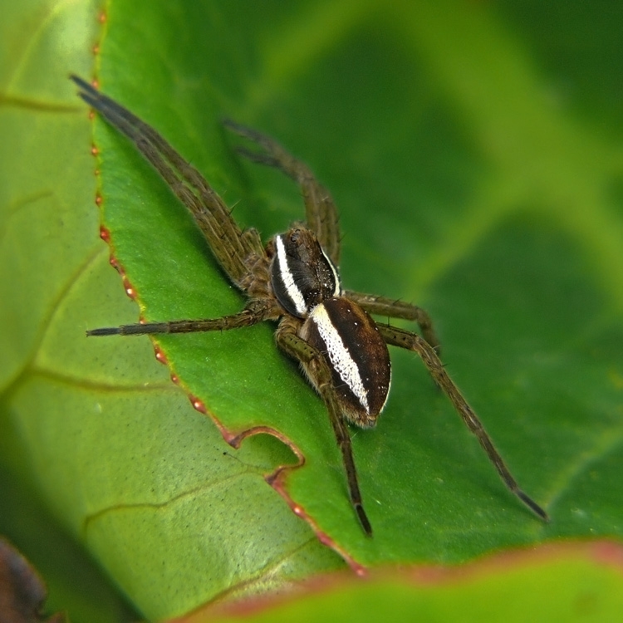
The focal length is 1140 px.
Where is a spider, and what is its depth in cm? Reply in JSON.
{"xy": [300, 295], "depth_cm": 7.2}
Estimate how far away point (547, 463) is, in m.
0.067
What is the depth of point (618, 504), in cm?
6.3
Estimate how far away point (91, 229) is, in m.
0.064
